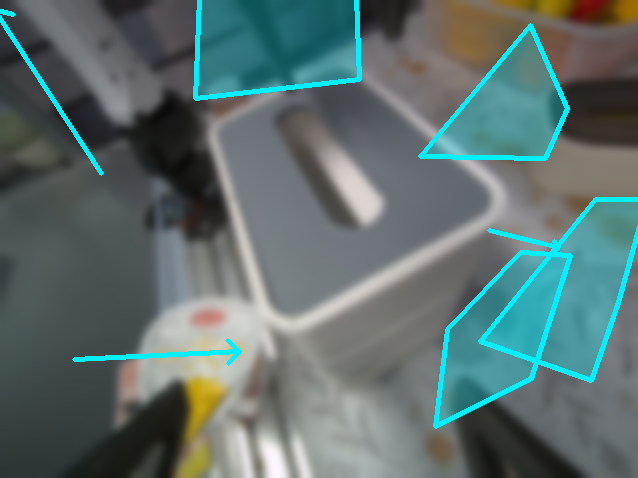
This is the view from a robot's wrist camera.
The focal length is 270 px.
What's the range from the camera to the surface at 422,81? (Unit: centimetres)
~49.3 cm
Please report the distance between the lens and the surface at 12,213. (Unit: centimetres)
~56.4 cm
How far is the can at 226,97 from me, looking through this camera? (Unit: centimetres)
~51.3 cm
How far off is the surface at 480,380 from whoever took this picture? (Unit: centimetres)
~23.5 cm
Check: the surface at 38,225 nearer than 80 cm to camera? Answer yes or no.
yes
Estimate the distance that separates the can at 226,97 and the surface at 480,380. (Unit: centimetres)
~56.1 cm
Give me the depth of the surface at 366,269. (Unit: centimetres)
~11.6 cm
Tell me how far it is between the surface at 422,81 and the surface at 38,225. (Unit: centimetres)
~77.7 cm
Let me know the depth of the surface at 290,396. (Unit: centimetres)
~26.1 cm
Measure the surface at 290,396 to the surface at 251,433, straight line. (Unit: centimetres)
~4.6 cm
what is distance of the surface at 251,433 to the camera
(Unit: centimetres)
~25.2 cm
